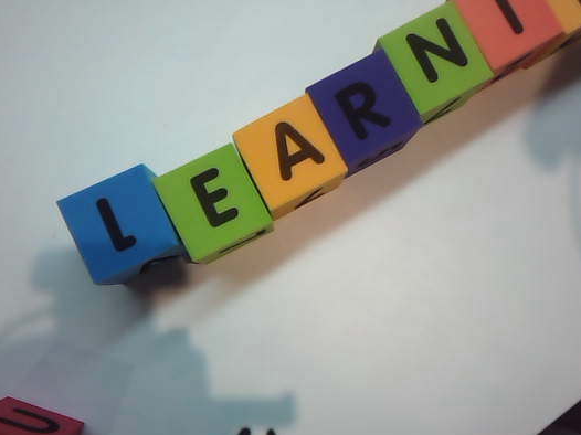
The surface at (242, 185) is 5 cm above the table.
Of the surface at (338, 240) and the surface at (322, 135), the surface at (322, 135) is higher.
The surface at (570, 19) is 5 cm above the table.
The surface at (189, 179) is 5 cm above the table.
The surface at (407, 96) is 5 cm above the table.
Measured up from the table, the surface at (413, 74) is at 5 cm.
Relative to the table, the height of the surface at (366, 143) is 5 cm.
